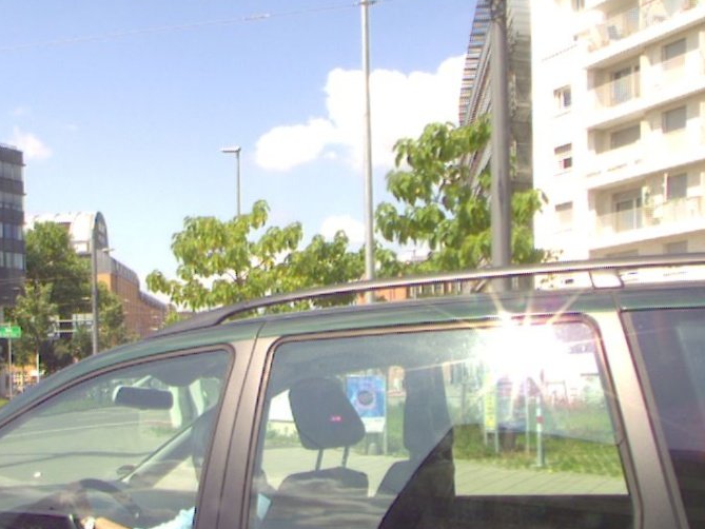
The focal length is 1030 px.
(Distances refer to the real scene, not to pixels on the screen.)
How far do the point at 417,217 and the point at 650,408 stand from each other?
1733cm

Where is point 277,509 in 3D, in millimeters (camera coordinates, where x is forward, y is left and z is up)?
(2391, 174, -551)

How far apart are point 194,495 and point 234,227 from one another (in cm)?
2532

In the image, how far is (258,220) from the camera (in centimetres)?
2822

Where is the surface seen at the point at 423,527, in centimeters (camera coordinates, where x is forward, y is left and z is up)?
(321, -22, -78)

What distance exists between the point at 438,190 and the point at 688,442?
18.8 metres

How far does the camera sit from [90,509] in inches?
116

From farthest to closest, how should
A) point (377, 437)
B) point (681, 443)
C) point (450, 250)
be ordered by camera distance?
point (450, 250)
point (377, 437)
point (681, 443)

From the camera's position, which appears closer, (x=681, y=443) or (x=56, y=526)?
(x=681, y=443)

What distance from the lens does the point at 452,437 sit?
10.7 ft

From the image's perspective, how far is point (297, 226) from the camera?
1099 inches

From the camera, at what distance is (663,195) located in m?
48.7

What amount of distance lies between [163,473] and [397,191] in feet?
51.1

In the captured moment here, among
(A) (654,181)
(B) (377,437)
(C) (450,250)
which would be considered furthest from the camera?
(A) (654,181)

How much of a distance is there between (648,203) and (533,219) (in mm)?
31335

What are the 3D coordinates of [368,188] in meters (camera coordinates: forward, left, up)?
(17.21, -0.20, 1.16)

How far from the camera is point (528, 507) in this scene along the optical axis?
3712 mm

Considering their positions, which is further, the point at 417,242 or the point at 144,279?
the point at 144,279

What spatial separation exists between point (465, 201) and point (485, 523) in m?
15.9

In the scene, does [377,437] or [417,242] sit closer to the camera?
[377,437]

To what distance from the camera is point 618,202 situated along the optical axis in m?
52.1

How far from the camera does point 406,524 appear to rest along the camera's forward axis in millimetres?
3130

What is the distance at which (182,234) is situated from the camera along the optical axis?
27.8m
